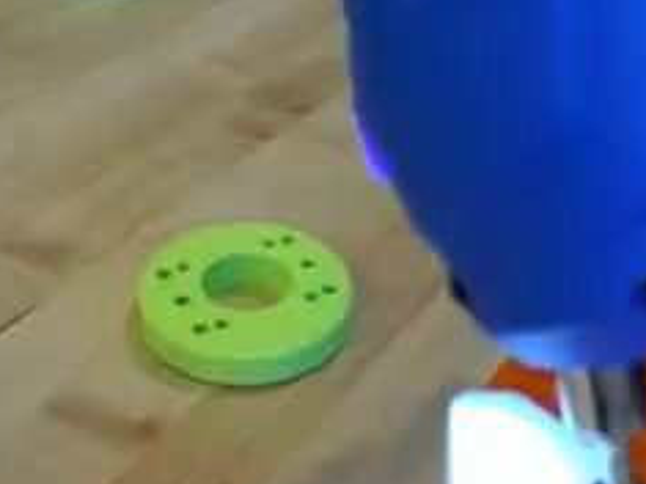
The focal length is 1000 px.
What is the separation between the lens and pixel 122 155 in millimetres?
530

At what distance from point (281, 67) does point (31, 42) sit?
0.152 m

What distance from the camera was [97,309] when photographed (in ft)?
1.414

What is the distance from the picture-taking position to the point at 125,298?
43.8 centimetres

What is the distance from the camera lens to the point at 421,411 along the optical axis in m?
0.390

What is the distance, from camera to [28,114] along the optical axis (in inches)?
22.00

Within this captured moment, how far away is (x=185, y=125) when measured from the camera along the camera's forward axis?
0.559 m

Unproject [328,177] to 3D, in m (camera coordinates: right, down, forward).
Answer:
(0.004, -0.033, 0.522)

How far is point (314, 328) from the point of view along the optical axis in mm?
400

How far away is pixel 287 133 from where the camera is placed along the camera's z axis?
556 millimetres

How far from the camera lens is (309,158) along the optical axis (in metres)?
0.536

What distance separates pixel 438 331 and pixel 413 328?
11mm

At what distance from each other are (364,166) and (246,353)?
17.6 cm

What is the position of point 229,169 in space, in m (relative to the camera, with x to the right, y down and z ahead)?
(-0.047, -0.037, 0.525)

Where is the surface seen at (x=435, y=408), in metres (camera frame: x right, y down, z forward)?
(0.045, 0.066, 0.391)

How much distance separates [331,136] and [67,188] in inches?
5.64
